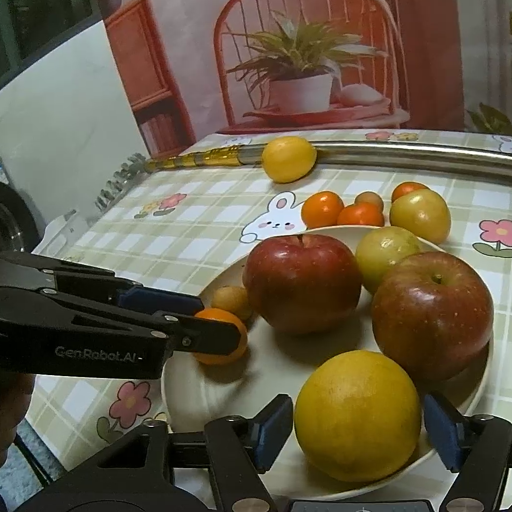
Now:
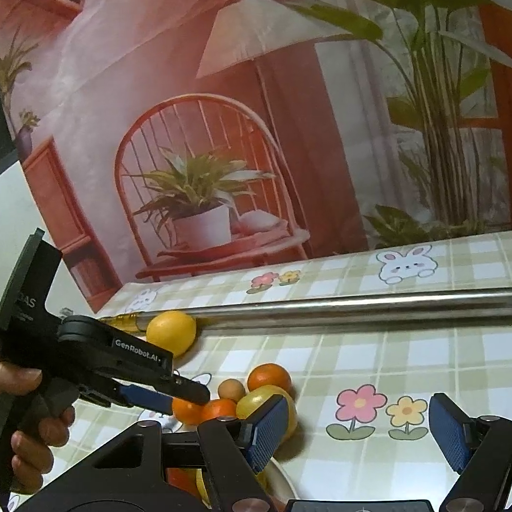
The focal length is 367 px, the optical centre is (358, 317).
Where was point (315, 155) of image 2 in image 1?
[432, 45]
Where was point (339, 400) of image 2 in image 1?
[481, 226]
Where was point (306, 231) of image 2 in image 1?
[407, 113]
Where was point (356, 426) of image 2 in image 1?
[501, 247]
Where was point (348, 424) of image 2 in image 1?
[493, 244]
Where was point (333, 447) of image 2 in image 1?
[482, 260]
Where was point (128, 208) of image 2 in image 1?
[222, 65]
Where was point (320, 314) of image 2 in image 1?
[456, 160]
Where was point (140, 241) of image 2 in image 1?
[227, 99]
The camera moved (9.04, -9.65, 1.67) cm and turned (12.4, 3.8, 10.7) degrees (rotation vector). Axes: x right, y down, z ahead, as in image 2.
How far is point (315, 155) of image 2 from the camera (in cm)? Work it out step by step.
In image 1: (432, 45)
Lens distortion: too large to triangulate
Depth ≈ 60.8 cm
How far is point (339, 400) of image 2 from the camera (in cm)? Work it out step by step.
In image 1: (481, 226)
Lens distortion: too large to triangulate
Depth ≈ 29.5 cm
